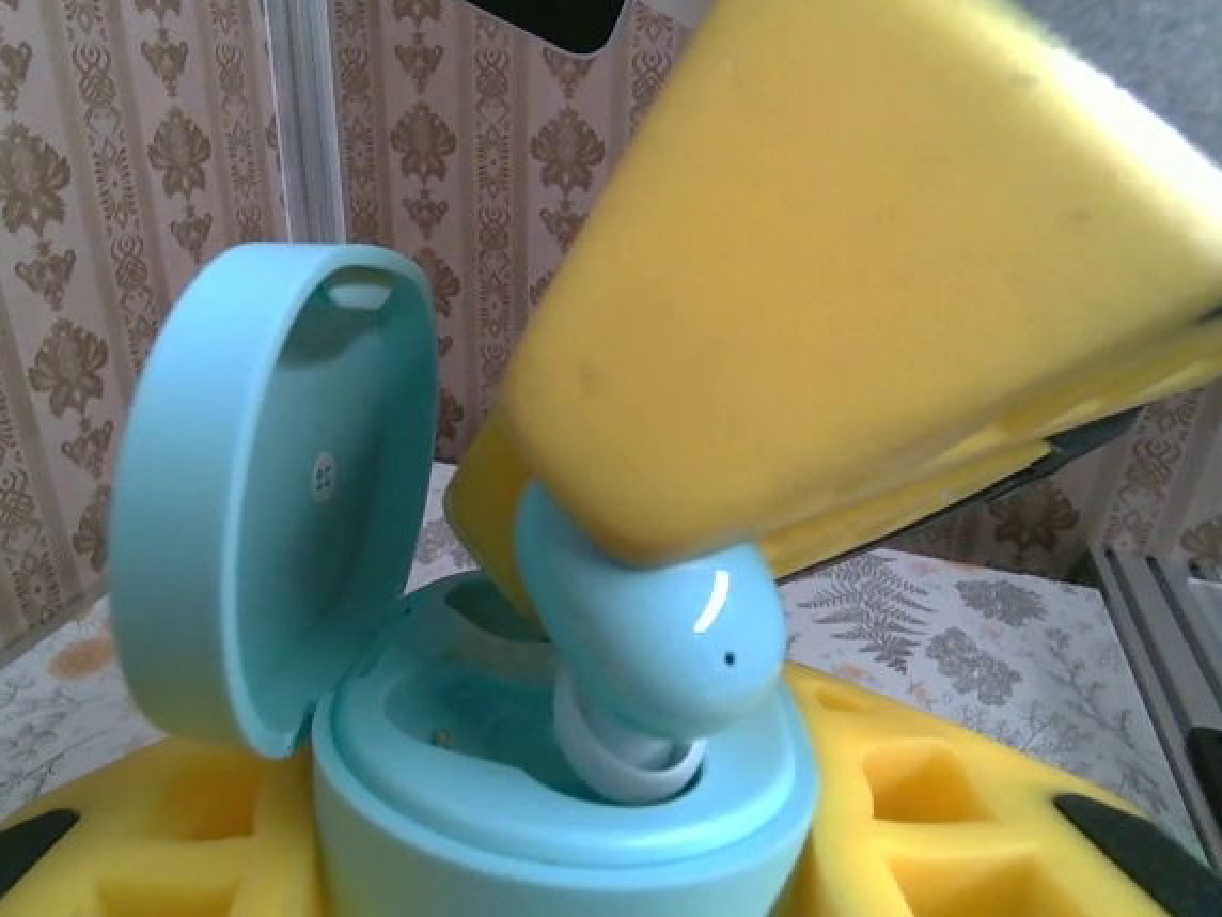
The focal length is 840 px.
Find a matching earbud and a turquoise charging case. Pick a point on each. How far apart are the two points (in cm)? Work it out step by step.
Matching earbud: pixel (674, 650), depth ≈ 5.1 cm
Turquoise charging case: pixel (278, 437), depth ≈ 6.6 cm
Gap in the image plane ≈ 3.2 cm
Depth gap = 6.6 - 5.1 = 1.5 cm
Distance = √(gap in the image plane² + depth gap²) = √(3.2² + 1.5²) = 3.5 cm
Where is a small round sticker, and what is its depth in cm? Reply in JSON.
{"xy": [327, 458], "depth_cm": 7.7}
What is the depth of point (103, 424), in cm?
64.1
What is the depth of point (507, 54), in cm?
70.7
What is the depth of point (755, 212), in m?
0.045
